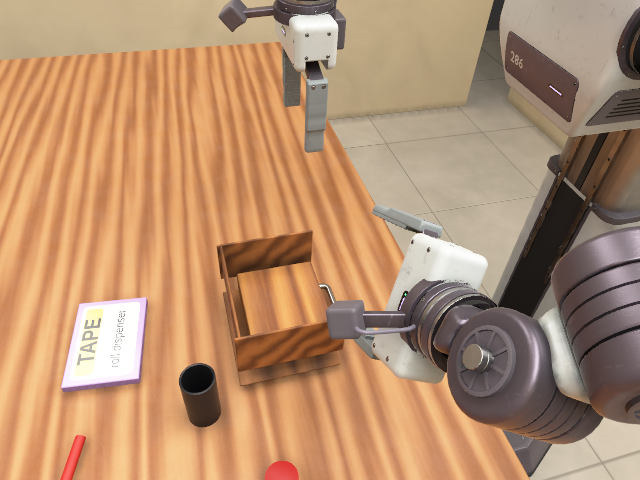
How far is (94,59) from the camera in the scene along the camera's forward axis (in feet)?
5.08

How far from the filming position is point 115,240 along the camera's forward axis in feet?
3.21

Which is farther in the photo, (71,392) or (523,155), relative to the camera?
(523,155)

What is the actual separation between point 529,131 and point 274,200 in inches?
91.54

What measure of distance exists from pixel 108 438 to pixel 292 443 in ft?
0.84

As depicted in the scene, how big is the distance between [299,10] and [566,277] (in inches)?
15.65

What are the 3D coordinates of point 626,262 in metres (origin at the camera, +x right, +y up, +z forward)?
(0.152, -0.011, 0.248)

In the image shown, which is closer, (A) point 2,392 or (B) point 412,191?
(A) point 2,392

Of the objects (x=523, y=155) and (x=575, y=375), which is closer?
(x=575, y=375)

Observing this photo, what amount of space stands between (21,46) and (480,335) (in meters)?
2.55

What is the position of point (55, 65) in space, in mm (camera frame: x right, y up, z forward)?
(-795, 525, 1505)

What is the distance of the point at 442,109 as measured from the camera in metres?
3.06

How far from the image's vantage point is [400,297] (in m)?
0.41

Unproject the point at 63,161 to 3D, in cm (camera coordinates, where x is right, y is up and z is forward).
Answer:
(-59.2, 18.1, 115.6)

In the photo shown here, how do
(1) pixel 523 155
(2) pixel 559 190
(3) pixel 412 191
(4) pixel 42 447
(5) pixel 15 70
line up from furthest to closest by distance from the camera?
(1) pixel 523 155 > (3) pixel 412 191 > (5) pixel 15 70 > (2) pixel 559 190 > (4) pixel 42 447

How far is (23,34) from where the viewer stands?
218.3 cm

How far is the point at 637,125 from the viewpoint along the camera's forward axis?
764 mm

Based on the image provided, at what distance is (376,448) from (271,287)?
29.0cm

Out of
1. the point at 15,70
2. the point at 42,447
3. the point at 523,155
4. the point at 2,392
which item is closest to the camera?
the point at 42,447

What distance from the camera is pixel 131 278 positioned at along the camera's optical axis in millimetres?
908

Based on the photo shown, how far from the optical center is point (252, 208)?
1.07 meters

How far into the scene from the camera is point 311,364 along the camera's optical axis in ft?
2.57

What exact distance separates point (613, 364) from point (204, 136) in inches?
45.63
